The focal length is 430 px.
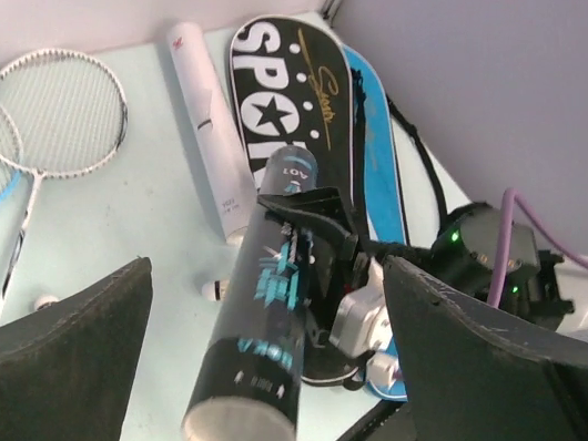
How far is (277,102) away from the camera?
76.8cm

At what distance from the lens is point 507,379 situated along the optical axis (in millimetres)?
73

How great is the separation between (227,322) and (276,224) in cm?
12.1

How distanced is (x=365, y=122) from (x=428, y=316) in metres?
0.77

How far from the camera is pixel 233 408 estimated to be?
0.781 feet

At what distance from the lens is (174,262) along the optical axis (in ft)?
1.95

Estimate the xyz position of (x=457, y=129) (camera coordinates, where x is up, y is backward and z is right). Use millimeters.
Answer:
(188, -902, 335)

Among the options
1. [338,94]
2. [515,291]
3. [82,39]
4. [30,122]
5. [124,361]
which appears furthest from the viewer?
[338,94]

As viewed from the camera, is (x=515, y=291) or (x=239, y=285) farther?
(x=515, y=291)

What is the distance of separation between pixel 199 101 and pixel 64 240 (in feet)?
0.94

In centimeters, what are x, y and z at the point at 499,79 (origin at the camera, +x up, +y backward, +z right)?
(25.9, -80.3, 37.6)

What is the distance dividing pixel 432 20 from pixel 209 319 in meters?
0.71

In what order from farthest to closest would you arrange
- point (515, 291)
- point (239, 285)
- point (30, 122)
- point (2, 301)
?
point (30, 122) > point (2, 301) > point (515, 291) > point (239, 285)

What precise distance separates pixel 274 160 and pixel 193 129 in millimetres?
220

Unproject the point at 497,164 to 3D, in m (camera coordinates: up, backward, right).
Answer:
(0.111, -0.869, 0.401)

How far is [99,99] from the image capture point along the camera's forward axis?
66.3 cm

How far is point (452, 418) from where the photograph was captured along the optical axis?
95 millimetres

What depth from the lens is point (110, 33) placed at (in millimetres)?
699

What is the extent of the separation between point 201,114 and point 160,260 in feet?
0.77

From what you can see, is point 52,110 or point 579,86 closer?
point 52,110

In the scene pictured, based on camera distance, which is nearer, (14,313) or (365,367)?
(365,367)

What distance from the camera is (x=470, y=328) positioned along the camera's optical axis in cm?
8.7

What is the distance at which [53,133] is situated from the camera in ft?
2.00
